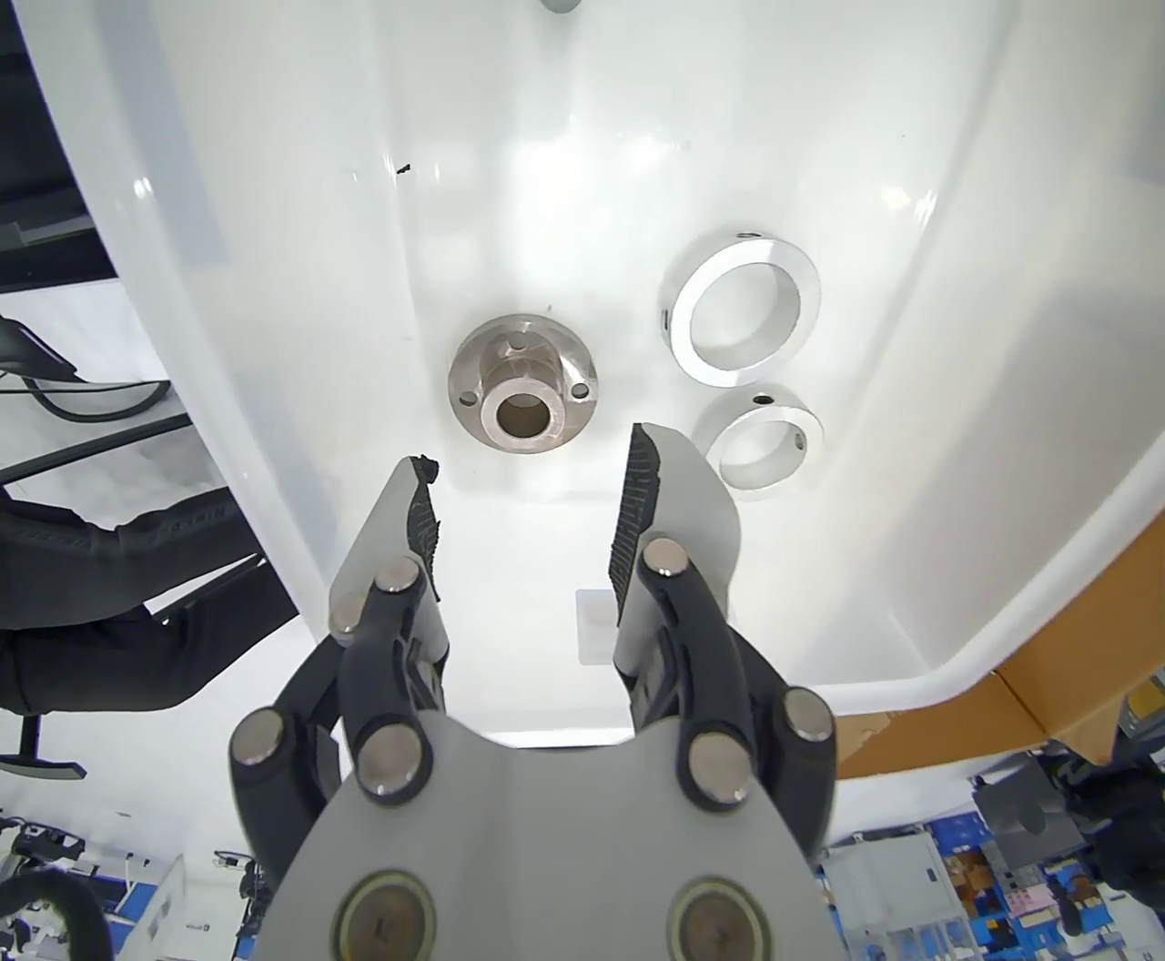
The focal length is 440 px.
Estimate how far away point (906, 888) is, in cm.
397.2
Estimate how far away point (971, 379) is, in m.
0.17
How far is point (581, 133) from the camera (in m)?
0.12
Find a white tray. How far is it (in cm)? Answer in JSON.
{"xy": [1002, 545], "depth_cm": 17.2}
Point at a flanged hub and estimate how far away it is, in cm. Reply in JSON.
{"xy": [521, 385], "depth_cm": 14.9}
